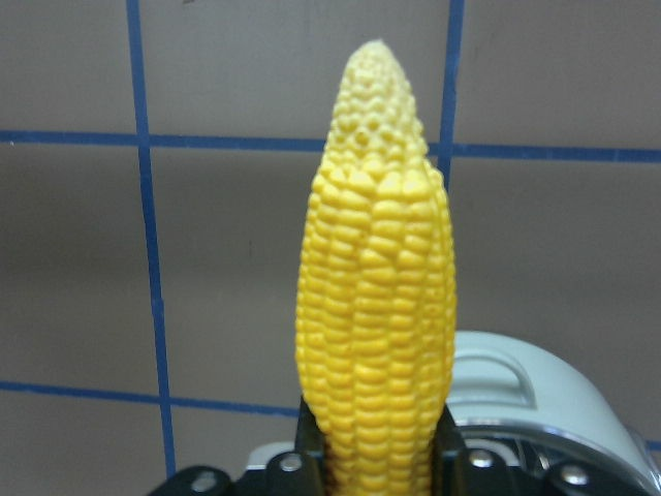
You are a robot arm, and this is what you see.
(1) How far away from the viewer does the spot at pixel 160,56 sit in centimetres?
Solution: 37.1cm
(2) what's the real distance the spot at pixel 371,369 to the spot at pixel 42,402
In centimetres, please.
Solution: 47.4cm
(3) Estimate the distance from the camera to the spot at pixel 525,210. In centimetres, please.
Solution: 37.1cm
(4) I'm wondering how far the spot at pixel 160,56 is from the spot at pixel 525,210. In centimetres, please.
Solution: 30.7cm
